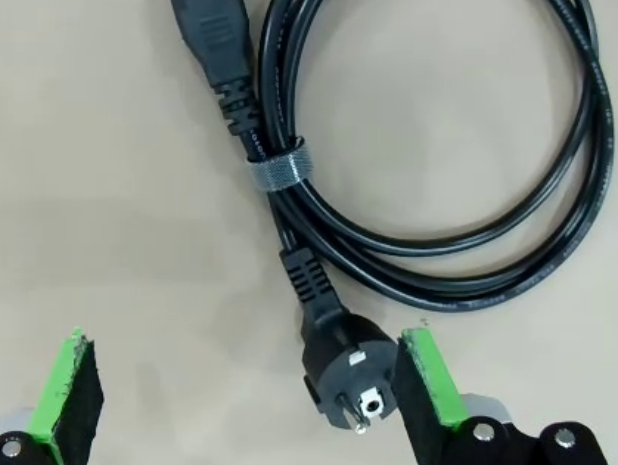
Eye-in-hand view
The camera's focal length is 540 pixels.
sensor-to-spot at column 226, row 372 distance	20.6 cm
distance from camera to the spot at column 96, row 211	17.9 cm
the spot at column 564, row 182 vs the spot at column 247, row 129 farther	The spot at column 564, row 182
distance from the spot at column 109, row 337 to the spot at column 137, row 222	4.7 cm
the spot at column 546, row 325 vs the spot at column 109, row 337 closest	The spot at column 109, row 337
